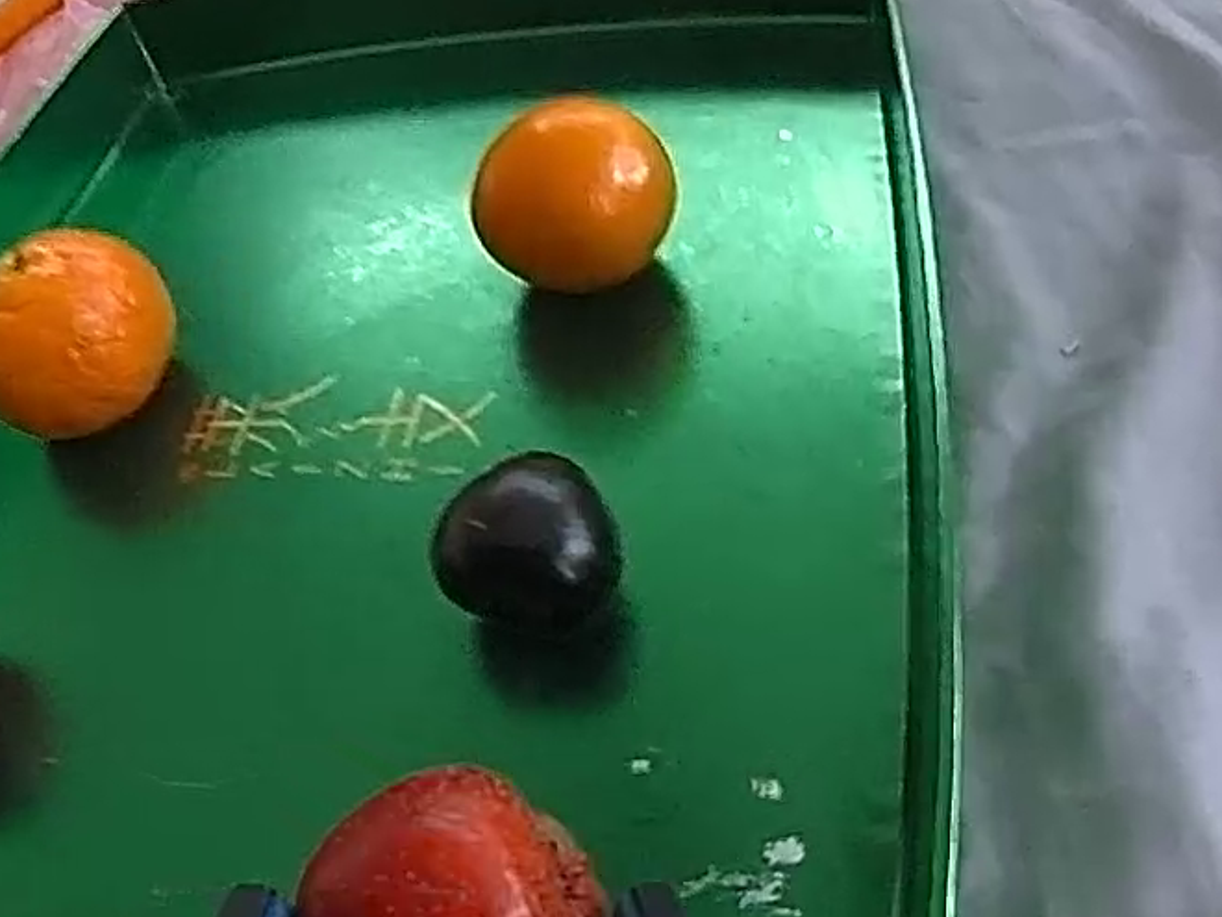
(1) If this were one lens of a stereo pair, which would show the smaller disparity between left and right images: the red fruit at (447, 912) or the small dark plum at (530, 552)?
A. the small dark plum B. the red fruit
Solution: A. the small dark plum
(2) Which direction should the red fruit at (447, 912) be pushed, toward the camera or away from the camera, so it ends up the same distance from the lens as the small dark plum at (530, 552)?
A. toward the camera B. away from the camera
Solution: B. away from the camera
